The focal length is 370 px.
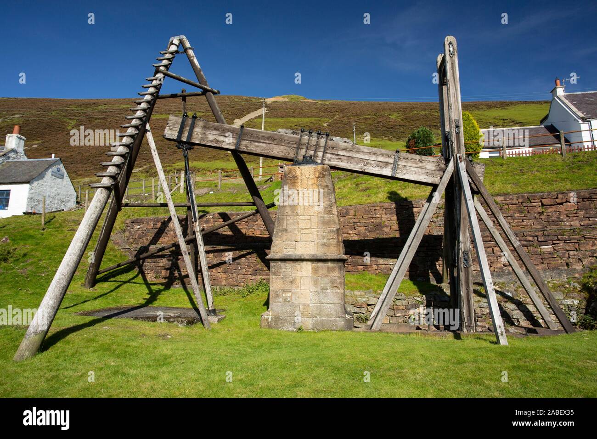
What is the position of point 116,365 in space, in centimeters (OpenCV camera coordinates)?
(-277, 222, 556)

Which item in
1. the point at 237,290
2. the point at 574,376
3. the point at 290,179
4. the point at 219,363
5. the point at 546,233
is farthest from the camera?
the point at 237,290

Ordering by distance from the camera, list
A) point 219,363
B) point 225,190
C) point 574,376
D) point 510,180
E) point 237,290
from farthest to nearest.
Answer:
point 225,190
point 510,180
point 237,290
point 219,363
point 574,376

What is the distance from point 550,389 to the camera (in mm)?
4320

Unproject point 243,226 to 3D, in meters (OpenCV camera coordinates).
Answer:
(-2.16, 0.28, 14.30)

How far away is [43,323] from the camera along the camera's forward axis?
6.16m

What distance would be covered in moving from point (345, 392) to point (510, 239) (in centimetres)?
543

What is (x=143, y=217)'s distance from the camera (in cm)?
1596

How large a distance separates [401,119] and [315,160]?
63.3 metres

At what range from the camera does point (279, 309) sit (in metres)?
8.26

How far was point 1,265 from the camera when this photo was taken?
12977mm

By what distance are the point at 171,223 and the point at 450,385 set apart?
1306cm

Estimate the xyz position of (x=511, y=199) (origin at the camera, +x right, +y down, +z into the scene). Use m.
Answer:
(7.08, -0.65, 12.13)

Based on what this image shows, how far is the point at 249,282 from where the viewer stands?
12945 millimetres

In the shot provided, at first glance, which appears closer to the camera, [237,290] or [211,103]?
[211,103]

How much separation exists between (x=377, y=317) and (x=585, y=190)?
8.65m

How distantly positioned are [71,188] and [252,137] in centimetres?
2405

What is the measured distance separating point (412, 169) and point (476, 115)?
64.8 meters

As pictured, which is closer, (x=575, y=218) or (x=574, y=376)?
(x=574, y=376)

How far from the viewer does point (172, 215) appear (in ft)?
29.1

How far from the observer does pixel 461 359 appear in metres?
5.51

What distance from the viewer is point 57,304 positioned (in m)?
6.43

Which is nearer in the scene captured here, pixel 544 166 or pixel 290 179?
pixel 290 179
